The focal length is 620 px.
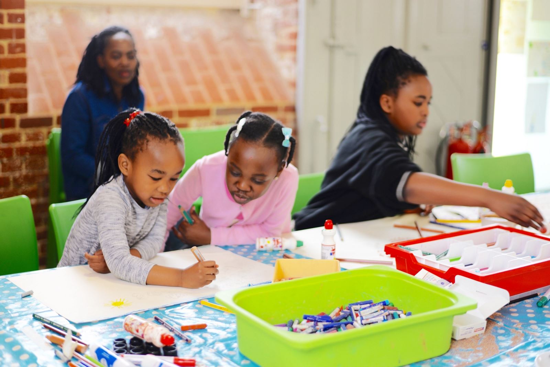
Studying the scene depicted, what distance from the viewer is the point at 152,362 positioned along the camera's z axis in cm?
96

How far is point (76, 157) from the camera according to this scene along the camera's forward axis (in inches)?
104

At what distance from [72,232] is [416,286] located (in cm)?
91

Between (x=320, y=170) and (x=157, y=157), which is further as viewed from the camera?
(x=320, y=170)

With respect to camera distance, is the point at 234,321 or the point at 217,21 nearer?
the point at 234,321

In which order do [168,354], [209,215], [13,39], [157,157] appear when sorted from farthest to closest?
[13,39]
[209,215]
[157,157]
[168,354]

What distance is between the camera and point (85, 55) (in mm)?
2715

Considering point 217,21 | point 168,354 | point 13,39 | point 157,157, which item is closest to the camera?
point 168,354

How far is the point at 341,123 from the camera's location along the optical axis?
3.81 m

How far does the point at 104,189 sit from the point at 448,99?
3.22 meters

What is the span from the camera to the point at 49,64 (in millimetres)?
3176

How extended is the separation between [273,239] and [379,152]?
1.78 ft

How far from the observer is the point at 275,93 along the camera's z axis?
3.73 m

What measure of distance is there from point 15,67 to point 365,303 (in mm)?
2220

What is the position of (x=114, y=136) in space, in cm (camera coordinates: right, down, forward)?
(-41, -12, 159)

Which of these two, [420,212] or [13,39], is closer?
[420,212]

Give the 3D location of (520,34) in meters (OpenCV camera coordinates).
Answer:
(1.78, -1.08, 4.48)

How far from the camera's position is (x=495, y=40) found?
435 cm

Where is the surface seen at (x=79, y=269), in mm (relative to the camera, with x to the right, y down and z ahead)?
(-461, 203, 1460)

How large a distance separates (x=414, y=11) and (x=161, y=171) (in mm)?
2928

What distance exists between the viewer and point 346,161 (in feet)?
6.91

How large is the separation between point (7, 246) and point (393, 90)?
4.38ft

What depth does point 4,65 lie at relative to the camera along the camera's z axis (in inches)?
108
